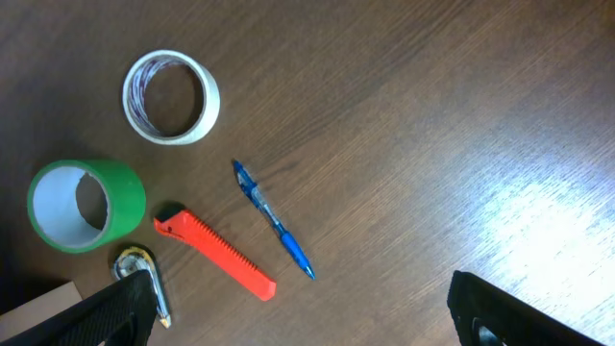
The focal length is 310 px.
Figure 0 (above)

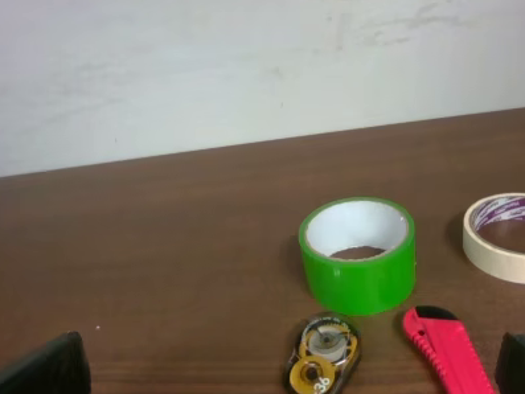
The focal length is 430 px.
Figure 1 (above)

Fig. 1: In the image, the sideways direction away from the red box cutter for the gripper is left.
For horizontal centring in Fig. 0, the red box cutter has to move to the right.
